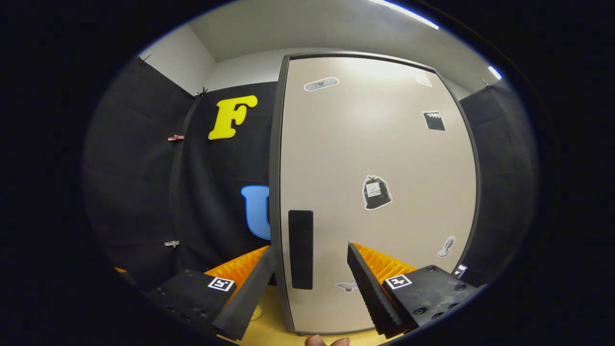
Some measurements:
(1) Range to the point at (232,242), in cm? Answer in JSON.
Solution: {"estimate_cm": 66.4}
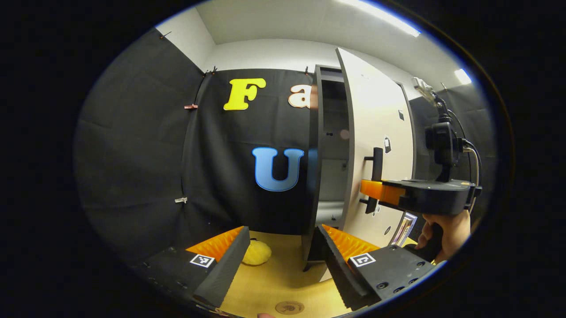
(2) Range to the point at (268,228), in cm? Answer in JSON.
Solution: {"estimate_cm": 84.9}
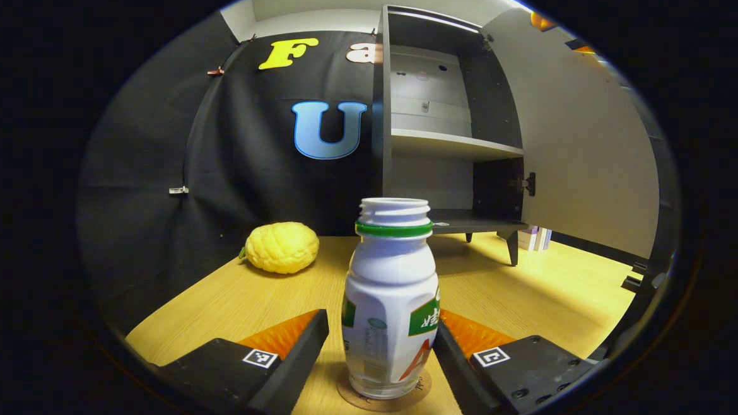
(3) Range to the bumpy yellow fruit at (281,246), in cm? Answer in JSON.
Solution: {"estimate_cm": 39.8}
